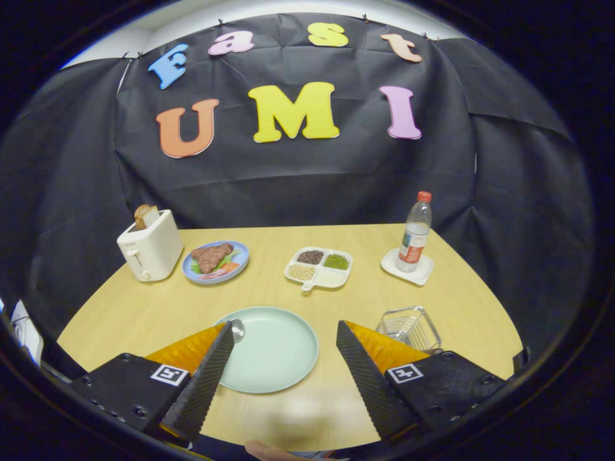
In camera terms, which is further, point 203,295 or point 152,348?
point 203,295

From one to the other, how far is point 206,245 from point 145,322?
0.341m

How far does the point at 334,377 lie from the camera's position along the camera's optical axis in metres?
0.239

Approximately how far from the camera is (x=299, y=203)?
0.895 m

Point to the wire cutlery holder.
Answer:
(409, 328)

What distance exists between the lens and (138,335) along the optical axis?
265mm

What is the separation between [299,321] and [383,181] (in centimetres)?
76.4

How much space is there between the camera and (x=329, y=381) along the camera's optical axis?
0.233m

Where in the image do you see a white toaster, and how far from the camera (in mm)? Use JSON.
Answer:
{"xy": [151, 246], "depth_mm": 409}

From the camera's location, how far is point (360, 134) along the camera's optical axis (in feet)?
2.526

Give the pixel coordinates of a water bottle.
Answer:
(416, 234)

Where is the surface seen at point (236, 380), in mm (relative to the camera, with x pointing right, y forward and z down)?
(-104, 220, 269)

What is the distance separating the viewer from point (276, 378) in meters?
0.234

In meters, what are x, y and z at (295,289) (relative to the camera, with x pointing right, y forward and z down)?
(-0.025, 0.454, 0.155)

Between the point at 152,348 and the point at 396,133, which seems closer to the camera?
the point at 152,348

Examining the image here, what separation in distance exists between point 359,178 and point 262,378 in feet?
2.820

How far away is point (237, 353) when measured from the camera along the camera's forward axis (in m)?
0.279

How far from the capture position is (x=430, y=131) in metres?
0.722

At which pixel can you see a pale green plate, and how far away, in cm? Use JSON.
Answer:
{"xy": [275, 349], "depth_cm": 29.4}

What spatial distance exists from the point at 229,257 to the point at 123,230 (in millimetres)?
783

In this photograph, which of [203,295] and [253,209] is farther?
[253,209]
